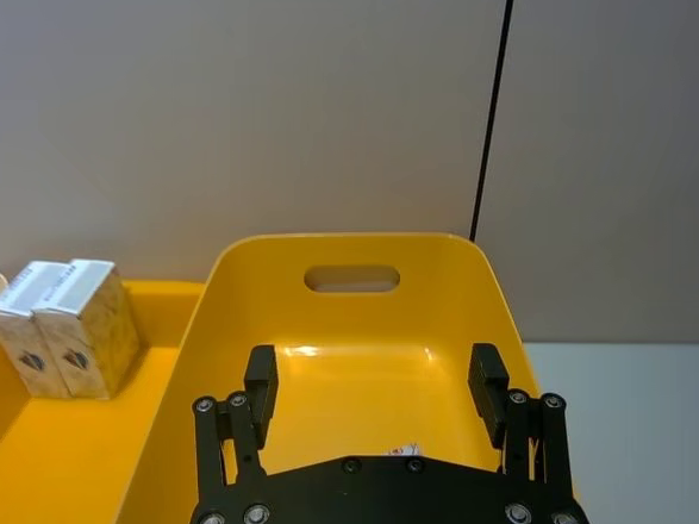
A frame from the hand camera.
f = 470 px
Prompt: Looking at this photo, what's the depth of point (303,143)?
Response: 12.9 in from the camera.

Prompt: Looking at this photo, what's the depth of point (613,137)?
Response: 12.4 in from the camera.

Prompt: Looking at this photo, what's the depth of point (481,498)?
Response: 4.4 in from the camera.

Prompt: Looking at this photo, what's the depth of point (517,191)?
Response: 13.5 in from the camera.

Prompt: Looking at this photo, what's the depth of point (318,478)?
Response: 4.7 in from the camera.

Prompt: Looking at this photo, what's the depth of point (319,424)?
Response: 14.7 in from the camera.

